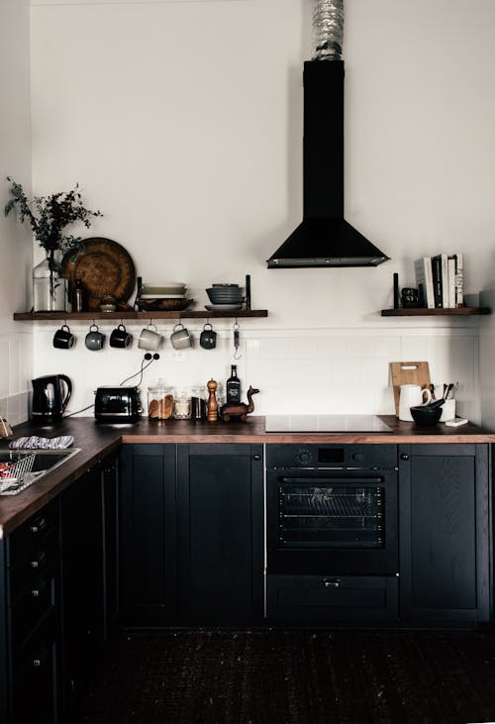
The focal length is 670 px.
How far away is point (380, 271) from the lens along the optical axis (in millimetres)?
3850

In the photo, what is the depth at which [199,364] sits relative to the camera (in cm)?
389

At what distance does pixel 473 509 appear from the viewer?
3201 mm

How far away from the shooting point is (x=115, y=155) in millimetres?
3900

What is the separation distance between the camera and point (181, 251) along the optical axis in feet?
12.8

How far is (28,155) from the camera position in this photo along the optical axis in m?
3.87

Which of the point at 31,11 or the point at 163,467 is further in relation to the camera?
the point at 31,11

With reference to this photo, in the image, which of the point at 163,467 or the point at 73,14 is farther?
the point at 73,14

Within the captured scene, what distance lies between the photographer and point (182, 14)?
387 centimetres

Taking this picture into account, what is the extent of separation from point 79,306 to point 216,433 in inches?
44.4

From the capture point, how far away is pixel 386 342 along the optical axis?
12.6 ft

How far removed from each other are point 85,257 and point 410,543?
93.1 inches

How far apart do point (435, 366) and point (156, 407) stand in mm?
1609

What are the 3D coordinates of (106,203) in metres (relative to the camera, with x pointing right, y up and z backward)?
(-0.83, 0.93, -3.90)

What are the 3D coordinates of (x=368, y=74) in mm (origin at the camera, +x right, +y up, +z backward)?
(699, 1655, -3846)

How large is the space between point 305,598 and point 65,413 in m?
1.72

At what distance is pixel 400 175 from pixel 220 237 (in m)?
1.10

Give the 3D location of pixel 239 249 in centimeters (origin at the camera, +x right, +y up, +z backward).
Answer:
(-5, 66, -388)

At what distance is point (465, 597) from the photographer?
321cm

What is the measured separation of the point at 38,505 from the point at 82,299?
190cm
